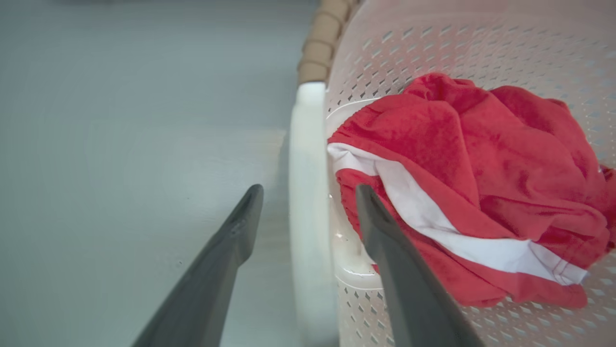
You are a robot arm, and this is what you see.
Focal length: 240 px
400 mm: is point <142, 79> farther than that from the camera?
No.
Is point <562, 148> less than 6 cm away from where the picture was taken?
No.
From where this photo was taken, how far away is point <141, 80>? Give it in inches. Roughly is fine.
Estimated at 8 in.
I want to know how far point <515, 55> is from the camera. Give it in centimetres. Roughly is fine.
Point <515, 55> sits about 17 cm away.
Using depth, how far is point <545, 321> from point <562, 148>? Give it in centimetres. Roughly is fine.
Looks like 13 cm.
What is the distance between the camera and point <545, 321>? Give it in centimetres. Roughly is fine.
Its depth is about 16 cm.
